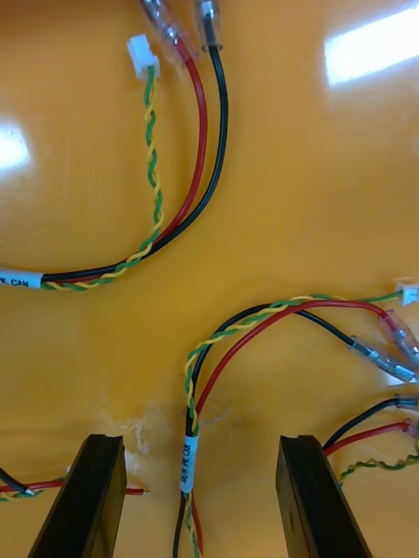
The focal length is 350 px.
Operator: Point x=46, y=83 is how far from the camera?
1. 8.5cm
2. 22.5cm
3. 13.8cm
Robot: 1
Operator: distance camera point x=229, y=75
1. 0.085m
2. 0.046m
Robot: 1
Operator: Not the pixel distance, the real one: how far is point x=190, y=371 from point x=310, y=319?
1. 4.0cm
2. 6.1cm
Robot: 1
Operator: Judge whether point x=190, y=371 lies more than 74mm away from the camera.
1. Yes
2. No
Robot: 1
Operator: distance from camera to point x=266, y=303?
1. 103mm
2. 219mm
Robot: 1
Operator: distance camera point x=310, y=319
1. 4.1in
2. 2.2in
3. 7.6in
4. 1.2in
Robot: 1
